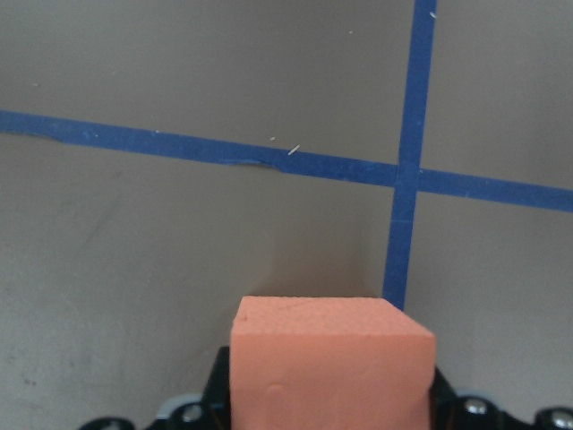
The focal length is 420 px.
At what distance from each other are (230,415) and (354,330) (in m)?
0.041

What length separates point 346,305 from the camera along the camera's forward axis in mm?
154

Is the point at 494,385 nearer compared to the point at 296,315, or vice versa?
the point at 296,315

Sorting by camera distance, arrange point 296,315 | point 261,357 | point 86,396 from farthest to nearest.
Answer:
point 86,396 > point 296,315 > point 261,357

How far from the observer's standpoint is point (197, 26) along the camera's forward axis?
0.172 m

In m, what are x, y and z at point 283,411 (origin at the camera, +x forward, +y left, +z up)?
(0.114, 0.001, -0.053)

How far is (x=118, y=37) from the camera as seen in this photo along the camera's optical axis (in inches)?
6.71

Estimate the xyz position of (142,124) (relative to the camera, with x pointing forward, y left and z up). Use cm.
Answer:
(17.0, 5.9, 3.8)

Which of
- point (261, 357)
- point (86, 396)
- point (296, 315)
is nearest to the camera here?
point (261, 357)

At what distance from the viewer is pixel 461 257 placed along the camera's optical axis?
0.582ft

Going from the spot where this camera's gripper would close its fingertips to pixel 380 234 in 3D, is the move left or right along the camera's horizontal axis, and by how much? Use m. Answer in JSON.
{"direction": "right", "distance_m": 0.027}

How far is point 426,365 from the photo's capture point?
117 millimetres

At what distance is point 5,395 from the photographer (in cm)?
16.5

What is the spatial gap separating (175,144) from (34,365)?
106mm

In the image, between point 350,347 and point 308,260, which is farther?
point 308,260

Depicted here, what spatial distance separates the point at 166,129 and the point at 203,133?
0.049 feet

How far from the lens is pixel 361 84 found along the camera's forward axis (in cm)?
17.6

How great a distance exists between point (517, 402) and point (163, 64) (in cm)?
20.8

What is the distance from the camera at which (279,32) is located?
17.4cm

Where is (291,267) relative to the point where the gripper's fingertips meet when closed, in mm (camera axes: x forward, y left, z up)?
(13, 11, 37)

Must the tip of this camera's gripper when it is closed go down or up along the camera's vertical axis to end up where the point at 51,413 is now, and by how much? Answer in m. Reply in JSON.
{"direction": "down", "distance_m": 0.022}

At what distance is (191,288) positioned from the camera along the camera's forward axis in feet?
0.559

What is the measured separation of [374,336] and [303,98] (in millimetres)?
103

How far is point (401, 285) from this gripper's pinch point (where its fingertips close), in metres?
0.048

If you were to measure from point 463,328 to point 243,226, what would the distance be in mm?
103

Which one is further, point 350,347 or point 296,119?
point 296,119

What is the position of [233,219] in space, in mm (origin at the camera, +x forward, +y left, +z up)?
(172, 22, -1)
